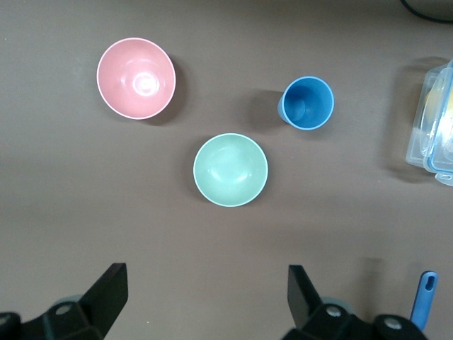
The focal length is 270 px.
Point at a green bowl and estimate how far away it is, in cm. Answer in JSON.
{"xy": [230, 164], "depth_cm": 54.5}
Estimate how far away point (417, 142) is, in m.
0.533
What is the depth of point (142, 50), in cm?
48.1
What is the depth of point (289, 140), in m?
0.546
